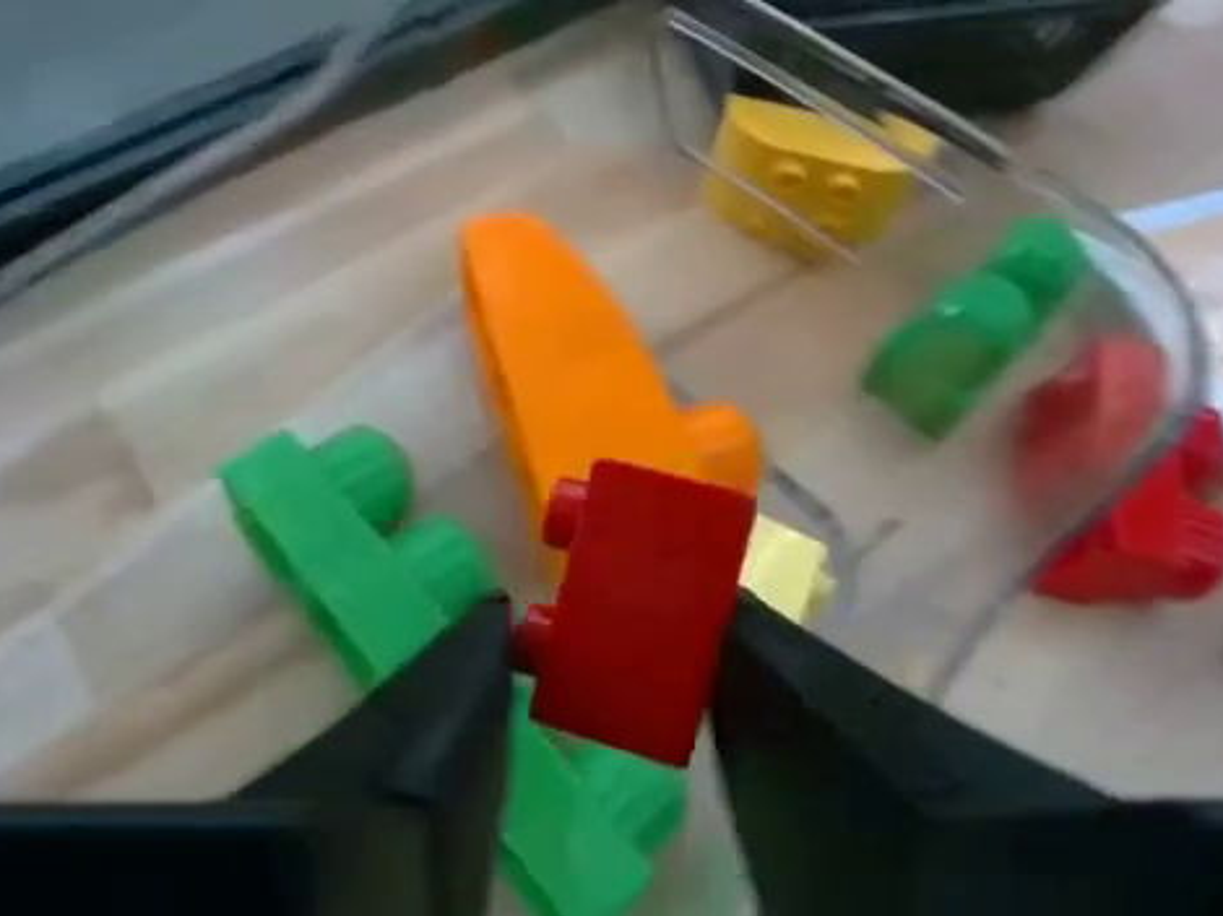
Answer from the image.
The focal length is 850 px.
If the camera were focused on the small red block at (638,607), would switching to the orange block at (571,365) mean focusing nearer?
Answer:
no
If an ultrasonic sensor beside the lens pinged both, which echo would return first: the orange block at (571,365) or the small red block at (638,607)?
Answer:
the small red block
Suppose the gripper picks items starting from the bottom of the frame and working up. Which of the orange block at (571,365) or the small red block at (638,607) does it pick first?
Answer:
the small red block
